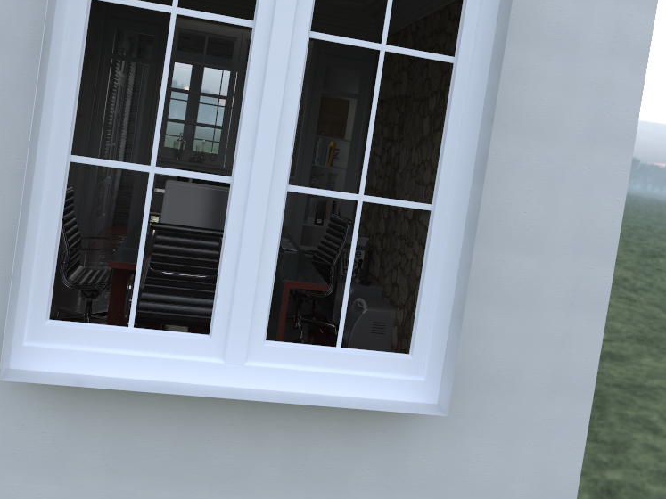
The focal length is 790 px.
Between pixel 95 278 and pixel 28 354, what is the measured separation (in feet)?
9.48

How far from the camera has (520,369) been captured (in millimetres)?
3151

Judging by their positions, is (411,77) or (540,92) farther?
(411,77)

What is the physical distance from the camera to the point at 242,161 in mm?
2744

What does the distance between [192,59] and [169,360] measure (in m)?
6.19

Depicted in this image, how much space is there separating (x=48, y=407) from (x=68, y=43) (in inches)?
50.2

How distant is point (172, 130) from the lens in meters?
8.49

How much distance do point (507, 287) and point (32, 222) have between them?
1.75 metres

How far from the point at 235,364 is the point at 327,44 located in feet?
19.6

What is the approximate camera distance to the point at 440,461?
3.15 metres

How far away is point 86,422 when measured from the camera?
9.57 feet

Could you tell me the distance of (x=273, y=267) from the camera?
9.24 ft

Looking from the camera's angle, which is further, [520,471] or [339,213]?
[339,213]

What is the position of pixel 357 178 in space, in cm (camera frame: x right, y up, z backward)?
(27, 77, -849)

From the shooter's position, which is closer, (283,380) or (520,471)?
(283,380)

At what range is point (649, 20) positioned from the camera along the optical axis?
302 centimetres

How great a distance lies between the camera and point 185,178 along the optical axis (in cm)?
671

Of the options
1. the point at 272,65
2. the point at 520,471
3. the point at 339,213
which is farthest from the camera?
the point at 339,213

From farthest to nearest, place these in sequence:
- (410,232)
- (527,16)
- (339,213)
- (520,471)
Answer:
(339,213) > (410,232) > (520,471) > (527,16)

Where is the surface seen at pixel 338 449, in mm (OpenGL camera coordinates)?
(22, -761, -3081)

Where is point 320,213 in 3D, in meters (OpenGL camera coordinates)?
(-0.13, 0.39, -8.54)

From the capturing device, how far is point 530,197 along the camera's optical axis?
120 inches

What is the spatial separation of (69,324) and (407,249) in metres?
3.78
